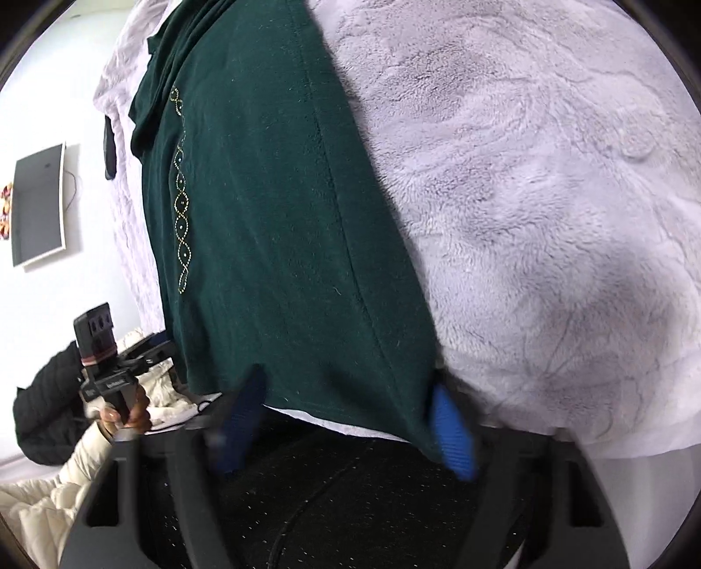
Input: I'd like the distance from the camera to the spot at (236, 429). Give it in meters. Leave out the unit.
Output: 0.079
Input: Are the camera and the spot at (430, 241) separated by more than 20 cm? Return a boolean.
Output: False
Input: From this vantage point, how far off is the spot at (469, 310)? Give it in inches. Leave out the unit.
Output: 3.4
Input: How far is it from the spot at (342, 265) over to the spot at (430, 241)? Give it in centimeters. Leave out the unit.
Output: 3.5
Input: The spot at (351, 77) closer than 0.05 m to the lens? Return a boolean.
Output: False
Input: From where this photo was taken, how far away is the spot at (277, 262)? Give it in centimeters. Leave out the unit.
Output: 13.8
